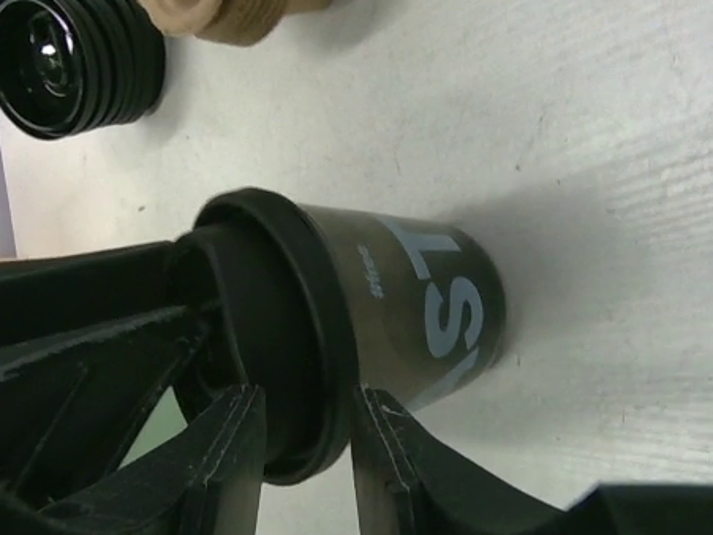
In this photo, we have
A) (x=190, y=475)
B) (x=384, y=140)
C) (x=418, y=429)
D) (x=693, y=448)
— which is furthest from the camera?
(x=384, y=140)

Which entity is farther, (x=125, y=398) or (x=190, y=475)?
(x=125, y=398)

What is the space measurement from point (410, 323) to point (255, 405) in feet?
0.223

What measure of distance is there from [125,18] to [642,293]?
33.8 cm

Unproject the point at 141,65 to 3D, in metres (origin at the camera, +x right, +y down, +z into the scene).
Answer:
(-0.137, -0.128, 0.390)

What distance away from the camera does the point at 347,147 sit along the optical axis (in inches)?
11.29

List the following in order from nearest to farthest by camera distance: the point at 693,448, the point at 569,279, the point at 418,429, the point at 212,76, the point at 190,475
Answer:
the point at 190,475 → the point at 418,429 → the point at 693,448 → the point at 569,279 → the point at 212,76

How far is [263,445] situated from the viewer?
14.3cm

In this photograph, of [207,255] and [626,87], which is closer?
[207,255]

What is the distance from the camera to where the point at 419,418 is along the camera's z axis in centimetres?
26.7

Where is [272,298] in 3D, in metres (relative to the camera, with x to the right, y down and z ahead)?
(-0.022, 0.008, 0.159)

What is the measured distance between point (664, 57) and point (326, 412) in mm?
138

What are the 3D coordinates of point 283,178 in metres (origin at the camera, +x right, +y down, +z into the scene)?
(-0.038, -0.046, 0.325)

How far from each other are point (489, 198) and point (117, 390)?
0.144 meters

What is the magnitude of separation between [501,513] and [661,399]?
0.176 meters

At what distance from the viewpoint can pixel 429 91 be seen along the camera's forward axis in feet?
0.818

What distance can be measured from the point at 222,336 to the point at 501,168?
117mm

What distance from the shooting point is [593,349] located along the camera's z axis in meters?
0.207

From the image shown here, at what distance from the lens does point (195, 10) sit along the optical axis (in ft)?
0.774

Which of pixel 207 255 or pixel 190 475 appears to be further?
pixel 207 255

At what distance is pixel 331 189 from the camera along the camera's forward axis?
29.8cm

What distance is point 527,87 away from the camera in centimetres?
21.8

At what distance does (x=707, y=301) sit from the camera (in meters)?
0.181
